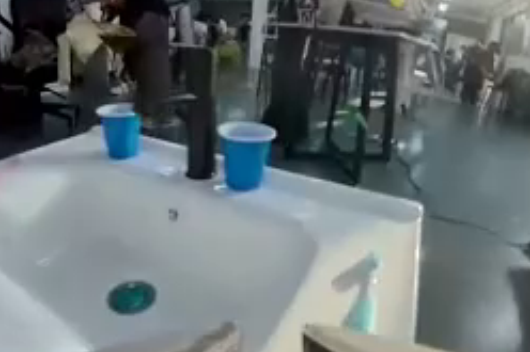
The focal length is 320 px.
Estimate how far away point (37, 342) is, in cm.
18.4
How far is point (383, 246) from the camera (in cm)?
32.5
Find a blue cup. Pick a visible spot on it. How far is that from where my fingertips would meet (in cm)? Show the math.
Where the fingertips would meet: pixel (256, 317), depth ~ 10.7 cm
Blue cup: pixel (116, 116), depth ~ 45.7 cm
Forward = object depth - fingertip depth = 45.7 - 10.7 = 35.0 cm
Right of the fingertips ~ -23.5 cm
Down from the fingertips ~ -12.9 cm
Distance = sqrt(forward**2 + right**2 + down**2) = sqrt(35.0**2 + (-23.5)**2 + (-12.9)**2) = 44.1 cm
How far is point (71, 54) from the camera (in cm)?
171.0
